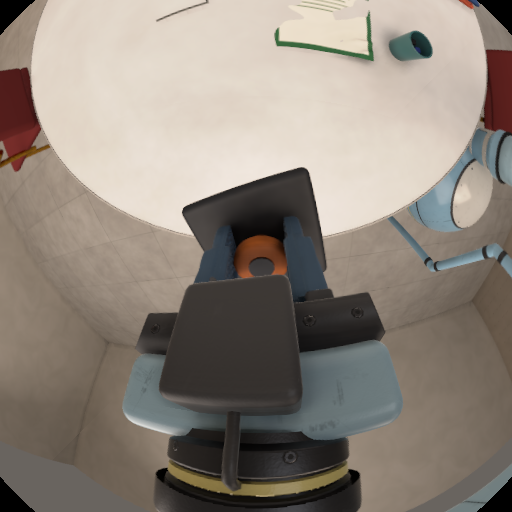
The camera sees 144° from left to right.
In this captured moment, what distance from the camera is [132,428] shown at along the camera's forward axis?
1716 mm

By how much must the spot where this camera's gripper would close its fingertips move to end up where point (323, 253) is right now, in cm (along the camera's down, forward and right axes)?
(1.3, 1.1, 5.5)

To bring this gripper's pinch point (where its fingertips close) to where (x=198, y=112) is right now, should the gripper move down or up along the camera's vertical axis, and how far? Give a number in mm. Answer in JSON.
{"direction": "up", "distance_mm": 297}

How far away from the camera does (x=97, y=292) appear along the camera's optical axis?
1968 millimetres

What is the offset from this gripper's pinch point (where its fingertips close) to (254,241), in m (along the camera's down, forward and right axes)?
(0.006, -0.024, -0.004)

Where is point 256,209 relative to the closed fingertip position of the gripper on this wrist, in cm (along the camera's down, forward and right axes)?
(-1.8, -1.4, -0.2)

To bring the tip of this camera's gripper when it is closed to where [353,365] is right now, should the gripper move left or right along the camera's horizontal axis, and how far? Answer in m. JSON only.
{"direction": "right", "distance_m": 0.026}

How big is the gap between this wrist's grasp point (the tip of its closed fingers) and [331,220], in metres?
0.423

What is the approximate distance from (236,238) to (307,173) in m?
0.073

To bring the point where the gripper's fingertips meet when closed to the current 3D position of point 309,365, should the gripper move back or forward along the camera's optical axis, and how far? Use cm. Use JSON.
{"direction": "back", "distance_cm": 10.4}

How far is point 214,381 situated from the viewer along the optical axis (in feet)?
0.115

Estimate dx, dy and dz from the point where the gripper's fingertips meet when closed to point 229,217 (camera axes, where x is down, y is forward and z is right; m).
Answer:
(-0.013, -0.010, -0.022)

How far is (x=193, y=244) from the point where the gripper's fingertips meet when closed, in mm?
1431

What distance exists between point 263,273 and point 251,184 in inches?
2.47

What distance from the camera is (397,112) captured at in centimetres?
31.8

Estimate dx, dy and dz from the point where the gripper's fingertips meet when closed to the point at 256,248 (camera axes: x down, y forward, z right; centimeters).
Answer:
(1.0, -2.5, -0.2)

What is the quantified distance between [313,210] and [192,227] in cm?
9.3

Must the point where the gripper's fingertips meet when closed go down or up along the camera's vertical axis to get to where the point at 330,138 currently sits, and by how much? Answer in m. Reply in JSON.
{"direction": "up", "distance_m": 0.250}

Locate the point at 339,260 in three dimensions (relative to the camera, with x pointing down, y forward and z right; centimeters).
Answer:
(3.7, 158.0, 68.6)

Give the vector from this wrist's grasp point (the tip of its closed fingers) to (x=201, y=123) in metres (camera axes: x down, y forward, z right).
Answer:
(-0.276, 0.214, -0.122)
